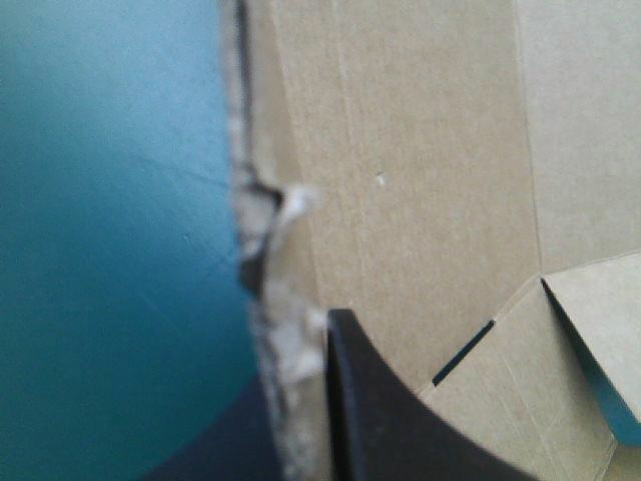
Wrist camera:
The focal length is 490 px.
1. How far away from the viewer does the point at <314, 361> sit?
9.8 cm
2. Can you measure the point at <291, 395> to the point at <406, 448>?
2.3 cm
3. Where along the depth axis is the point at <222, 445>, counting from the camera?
6.7 cm
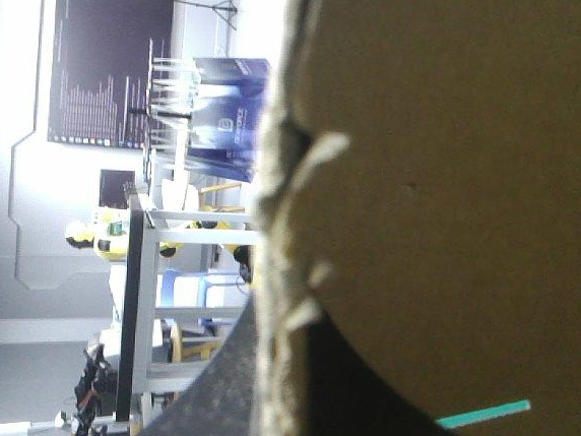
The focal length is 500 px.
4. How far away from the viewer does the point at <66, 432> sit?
204.8 cm
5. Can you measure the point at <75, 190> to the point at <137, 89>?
150.2 cm
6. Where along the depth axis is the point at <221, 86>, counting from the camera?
239.4 cm
